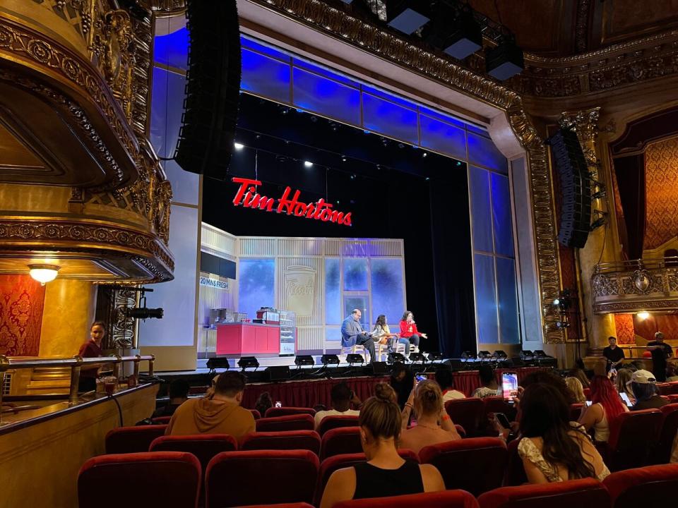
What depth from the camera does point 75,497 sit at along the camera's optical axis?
11.0ft

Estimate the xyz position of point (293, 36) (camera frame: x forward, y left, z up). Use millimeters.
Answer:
(10070, 931, 4455)

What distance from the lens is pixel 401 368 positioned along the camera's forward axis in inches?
246

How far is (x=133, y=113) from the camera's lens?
681cm

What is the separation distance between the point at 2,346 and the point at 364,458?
6205 mm

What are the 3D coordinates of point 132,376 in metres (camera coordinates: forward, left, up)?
(5.75, 2.41, -1.43)

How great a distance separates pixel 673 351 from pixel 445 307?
20.2 ft

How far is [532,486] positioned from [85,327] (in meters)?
6.36

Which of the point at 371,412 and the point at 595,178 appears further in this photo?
the point at 595,178

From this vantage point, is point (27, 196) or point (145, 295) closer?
point (27, 196)

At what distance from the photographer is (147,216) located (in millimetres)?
5742

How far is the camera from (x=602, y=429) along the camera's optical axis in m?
3.55

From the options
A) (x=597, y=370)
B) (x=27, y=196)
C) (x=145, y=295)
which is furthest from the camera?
(x=145, y=295)

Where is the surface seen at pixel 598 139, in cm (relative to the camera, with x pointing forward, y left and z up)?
(1382, -728, 322)

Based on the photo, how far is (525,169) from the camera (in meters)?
14.1

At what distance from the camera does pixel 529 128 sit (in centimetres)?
1368

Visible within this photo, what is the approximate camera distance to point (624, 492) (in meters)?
1.71

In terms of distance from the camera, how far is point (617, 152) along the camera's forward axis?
14109 mm

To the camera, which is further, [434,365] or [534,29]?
[534,29]

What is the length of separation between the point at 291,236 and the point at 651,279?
10.00 metres

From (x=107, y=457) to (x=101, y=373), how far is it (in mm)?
4499

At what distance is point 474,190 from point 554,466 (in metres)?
12.4

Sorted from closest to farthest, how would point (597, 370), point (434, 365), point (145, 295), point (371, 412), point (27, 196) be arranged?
point (371, 412), point (597, 370), point (27, 196), point (145, 295), point (434, 365)
